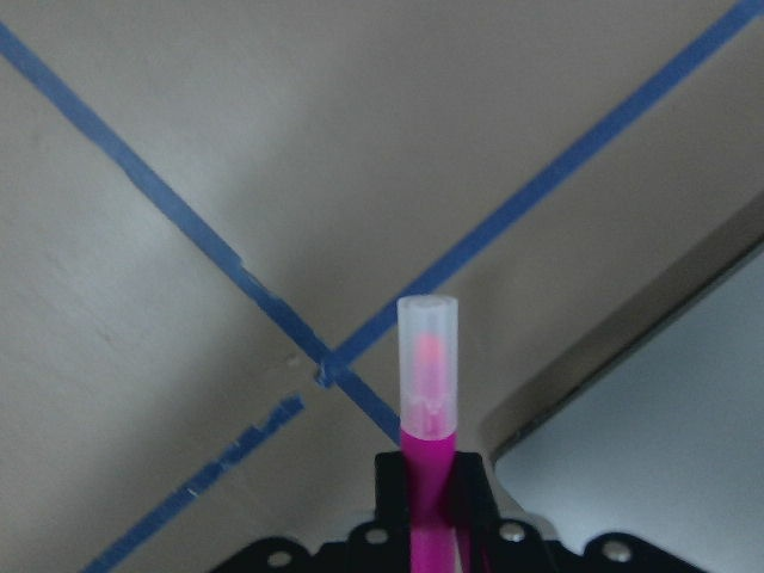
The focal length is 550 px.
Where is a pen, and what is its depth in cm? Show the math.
Location: (427, 319)
Opposite edges: (401, 433), (455, 433)
Span in the image = 455 - 401 = 54 px
True span ~ 1.4 cm
Depth = focal length * true span / span in the image = 550 * 1.4 / 54 = 14.3 cm
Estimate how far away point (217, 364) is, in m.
0.25
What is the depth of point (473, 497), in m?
0.13
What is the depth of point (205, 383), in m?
0.25
